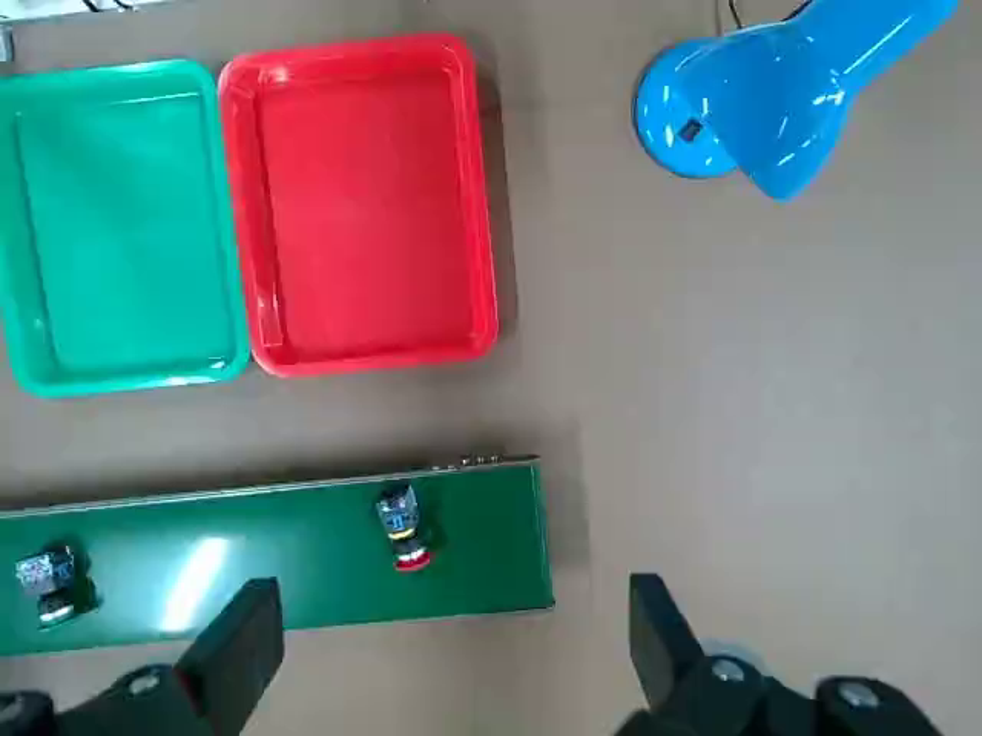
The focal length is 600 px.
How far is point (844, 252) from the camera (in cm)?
63.5
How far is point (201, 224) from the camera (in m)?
0.643
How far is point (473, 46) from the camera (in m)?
0.622
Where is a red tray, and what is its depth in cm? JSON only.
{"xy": [353, 138], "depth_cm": 63.1}
